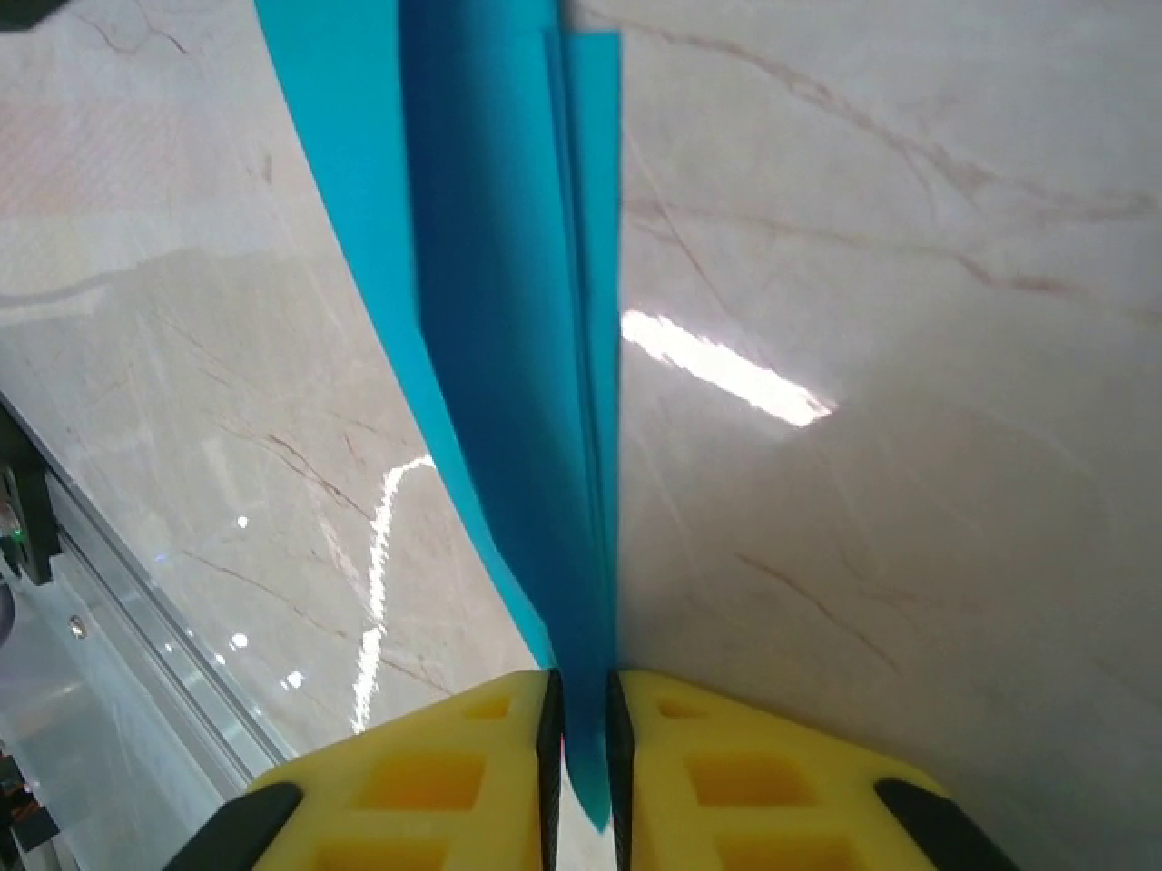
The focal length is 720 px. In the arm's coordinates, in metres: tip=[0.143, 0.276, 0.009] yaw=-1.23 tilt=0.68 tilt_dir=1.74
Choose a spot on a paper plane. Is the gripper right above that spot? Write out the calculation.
Paper plane: at (511, 327)
Going straight down, the gripper lands at: (585, 705)
Error right in the image: about -0.009 m
Error up in the image: about 0.049 m
Image right, in the arm's axes = (cos(yaw), sin(yaw)) = (cos(-1.23), sin(-1.23)) = (0.334, -0.942)
Image up, in the arm's axes = (-sin(yaw), cos(yaw)) = (0.942, 0.334)
Move = error right * image right + error up * image up = -0.009 * (0.334, -0.942) + 0.049 * (0.942, 0.334) = (0.043, 0.025) m
New position = tip + move = (0.143, 0.276) + (0.043, 0.025) = (0.186, 0.301) m
Length of the move = sqrt(0.043^2 + 0.025^2) = 0.050 m
Lined up (within 0.02 m)? 0.050 >= 0.02, so no
